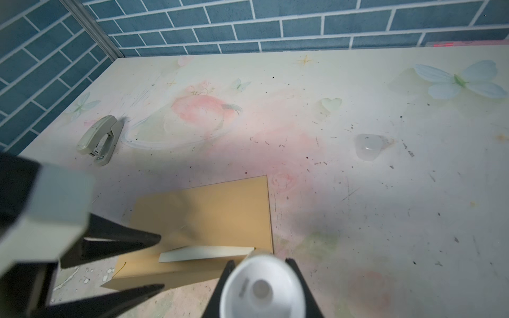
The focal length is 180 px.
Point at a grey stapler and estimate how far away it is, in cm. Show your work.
Position in the image: (98, 141)
Opposite edges: (91, 155), (116, 119)
Apparent size = √((116 − 91)² + (155 − 119)²) = 44 px
Real size ≈ 9.2 cm
Depth = focal length × real size / apparent size = 180 × 9.2 / 44 = 37.6 cm
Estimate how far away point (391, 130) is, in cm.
26.1
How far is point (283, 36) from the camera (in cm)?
43.1
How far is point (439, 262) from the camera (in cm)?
17.9
